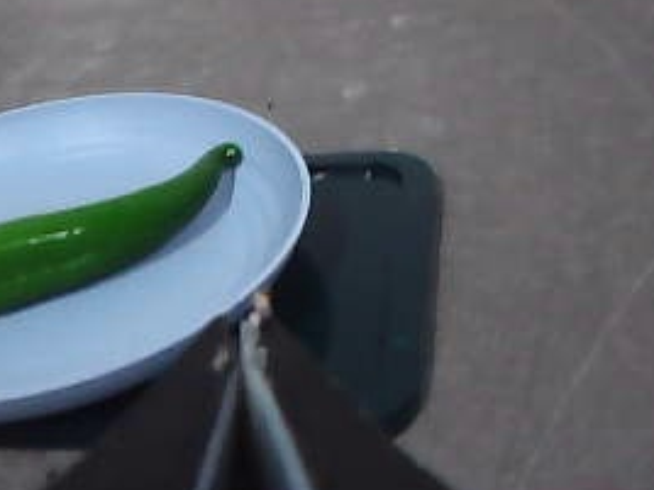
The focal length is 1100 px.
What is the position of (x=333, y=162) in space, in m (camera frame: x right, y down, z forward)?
(0.003, -0.034, 0.453)

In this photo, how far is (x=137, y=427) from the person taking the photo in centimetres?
10.0

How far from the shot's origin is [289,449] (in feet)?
0.320

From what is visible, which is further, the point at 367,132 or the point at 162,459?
the point at 367,132

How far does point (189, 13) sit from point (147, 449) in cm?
55.3

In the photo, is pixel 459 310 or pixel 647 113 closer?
pixel 459 310

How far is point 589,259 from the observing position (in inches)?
15.39

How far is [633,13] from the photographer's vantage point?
1.803 ft

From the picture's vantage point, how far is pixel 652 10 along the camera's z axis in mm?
550

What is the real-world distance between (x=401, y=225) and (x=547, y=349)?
8.1cm

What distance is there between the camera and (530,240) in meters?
0.404

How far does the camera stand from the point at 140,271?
39.9 centimetres

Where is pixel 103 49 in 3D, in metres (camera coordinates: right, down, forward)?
(-0.123, -0.108, 0.594)

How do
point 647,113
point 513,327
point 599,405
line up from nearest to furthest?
point 599,405, point 513,327, point 647,113

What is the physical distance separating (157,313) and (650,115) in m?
0.226

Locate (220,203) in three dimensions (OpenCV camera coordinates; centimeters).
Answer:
(-4.1, -1.6, 42.4)

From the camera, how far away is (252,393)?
4.41 inches

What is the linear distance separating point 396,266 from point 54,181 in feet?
0.500

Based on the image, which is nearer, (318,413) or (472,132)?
(318,413)

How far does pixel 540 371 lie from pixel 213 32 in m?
0.319

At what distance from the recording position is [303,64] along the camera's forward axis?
21.65 inches

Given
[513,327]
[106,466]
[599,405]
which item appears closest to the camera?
[106,466]

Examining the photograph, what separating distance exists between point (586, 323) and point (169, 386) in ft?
0.897
